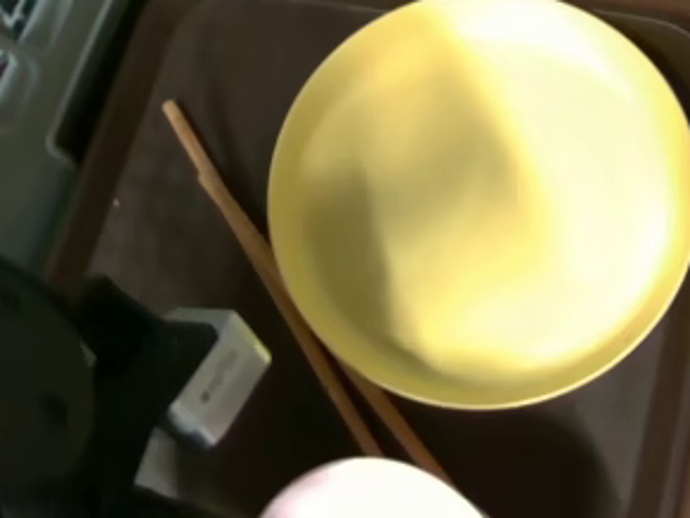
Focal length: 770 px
Suppose the planner flips the frame vertically. Which side, right or left, holds the plate @ (x=485, y=192)?
right
Is the plate @ (x=485, y=192) neither left of the centre nor in the exact middle of the photo?
yes
